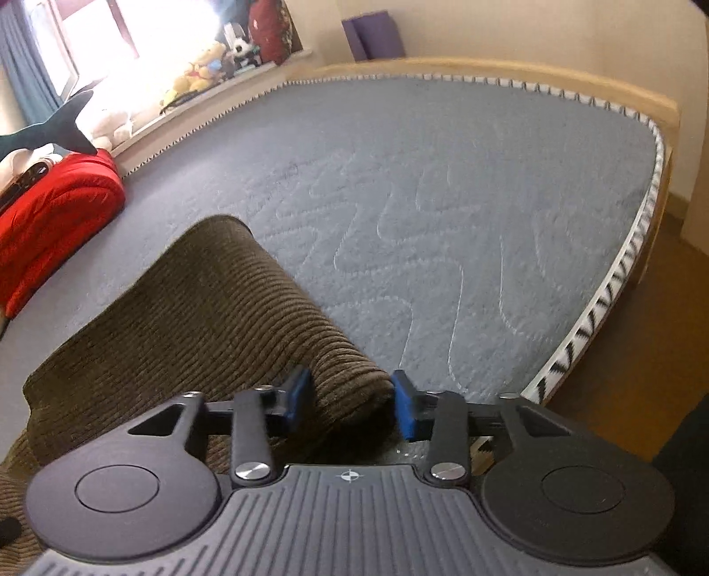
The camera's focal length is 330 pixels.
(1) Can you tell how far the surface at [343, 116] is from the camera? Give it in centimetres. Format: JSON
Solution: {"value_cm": 60.7}
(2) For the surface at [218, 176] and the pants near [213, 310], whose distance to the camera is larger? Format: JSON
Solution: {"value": "surface at [218, 176]"}
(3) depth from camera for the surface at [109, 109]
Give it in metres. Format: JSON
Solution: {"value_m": 0.954}
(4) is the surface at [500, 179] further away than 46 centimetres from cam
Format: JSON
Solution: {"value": false}
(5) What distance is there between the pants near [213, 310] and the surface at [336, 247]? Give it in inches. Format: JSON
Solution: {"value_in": 5.9}
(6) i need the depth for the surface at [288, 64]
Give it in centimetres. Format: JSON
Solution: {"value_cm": 121.3}
